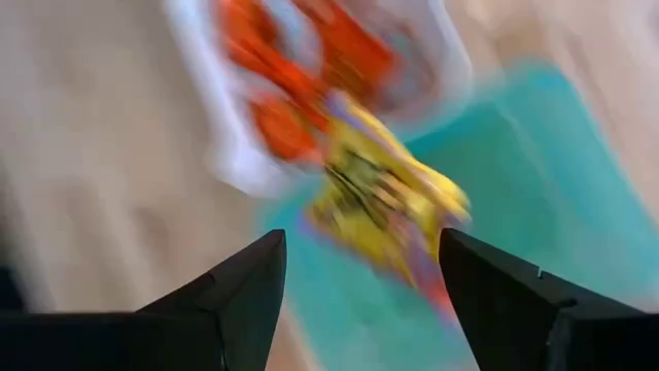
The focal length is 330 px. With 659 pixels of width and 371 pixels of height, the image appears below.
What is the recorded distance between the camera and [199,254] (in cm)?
28.3

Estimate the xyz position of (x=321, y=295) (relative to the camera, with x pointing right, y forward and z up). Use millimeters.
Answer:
(-11, 260, -85)

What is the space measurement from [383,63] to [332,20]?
4.9 cm

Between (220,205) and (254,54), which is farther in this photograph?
(220,205)

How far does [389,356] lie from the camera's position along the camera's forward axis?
0.812ft

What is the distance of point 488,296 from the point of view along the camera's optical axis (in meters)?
0.078

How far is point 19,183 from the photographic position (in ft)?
1.055

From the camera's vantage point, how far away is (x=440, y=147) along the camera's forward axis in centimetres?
23.8

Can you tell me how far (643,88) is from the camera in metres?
0.211

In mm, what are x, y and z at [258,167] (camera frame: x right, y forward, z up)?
(-51, 220, 12)

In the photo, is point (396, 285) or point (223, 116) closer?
point (223, 116)

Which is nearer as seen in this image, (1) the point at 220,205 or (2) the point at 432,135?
(2) the point at 432,135

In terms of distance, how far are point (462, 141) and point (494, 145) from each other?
2.1cm

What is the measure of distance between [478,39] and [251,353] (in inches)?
9.45

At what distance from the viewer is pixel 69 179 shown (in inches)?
12.16

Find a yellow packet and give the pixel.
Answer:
(386,196)

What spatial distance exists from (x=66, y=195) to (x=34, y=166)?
46mm

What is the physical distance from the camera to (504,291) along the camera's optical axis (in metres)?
0.072
